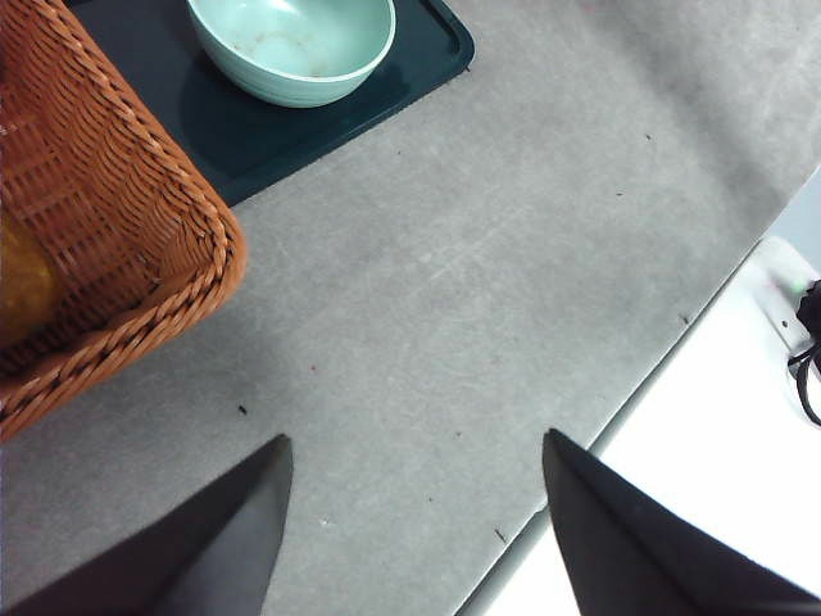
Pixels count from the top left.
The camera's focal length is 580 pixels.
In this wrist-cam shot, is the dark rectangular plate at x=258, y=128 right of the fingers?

no

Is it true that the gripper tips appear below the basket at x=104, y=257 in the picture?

yes

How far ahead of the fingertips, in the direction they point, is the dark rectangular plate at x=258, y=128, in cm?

27.3 cm

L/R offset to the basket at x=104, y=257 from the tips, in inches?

left by 6.3 in

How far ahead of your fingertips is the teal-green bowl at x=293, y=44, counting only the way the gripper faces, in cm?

32.5 cm

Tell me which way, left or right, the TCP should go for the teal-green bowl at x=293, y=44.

left

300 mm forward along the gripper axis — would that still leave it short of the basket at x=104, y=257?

no

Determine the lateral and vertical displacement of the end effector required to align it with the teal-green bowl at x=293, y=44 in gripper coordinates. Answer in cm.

left by 8.6 cm; up by 10.0 cm

